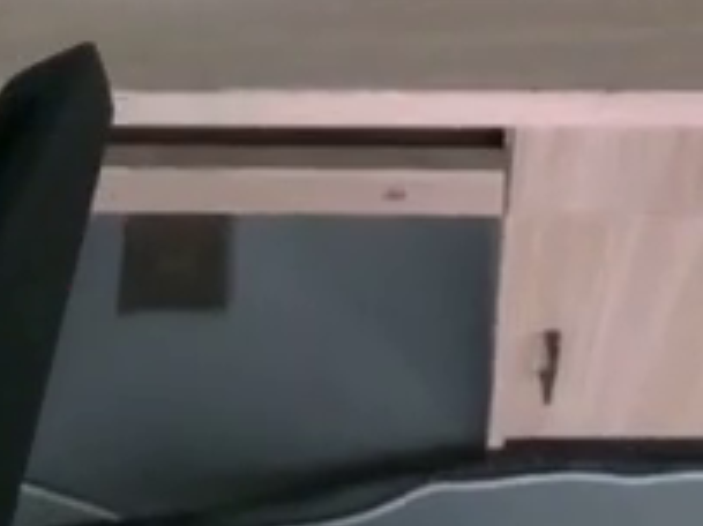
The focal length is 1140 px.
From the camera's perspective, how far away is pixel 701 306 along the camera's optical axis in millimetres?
736

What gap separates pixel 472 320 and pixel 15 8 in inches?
30.50

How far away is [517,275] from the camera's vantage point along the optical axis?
702 mm

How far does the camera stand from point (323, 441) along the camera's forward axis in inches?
45.79

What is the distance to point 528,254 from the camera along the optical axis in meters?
0.67

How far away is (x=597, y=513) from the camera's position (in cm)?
112.1

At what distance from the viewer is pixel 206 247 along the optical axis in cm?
126.2

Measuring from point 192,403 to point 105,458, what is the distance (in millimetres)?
97

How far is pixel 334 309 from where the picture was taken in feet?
4.01

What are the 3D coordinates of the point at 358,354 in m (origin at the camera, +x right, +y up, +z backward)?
(0.011, -0.093, -1.200)

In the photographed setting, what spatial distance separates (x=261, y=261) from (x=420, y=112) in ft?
2.55

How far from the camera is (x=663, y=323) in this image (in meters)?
0.76

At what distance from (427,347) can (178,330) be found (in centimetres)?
26.1

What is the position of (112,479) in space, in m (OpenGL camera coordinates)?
(-0.229, -0.208, -1.165)

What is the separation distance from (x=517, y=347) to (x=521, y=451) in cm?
35.8

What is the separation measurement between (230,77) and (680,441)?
31.69 inches

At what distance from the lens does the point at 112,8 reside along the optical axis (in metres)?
0.50

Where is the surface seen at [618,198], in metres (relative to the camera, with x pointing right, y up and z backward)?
(0.142, 0.034, -0.593)
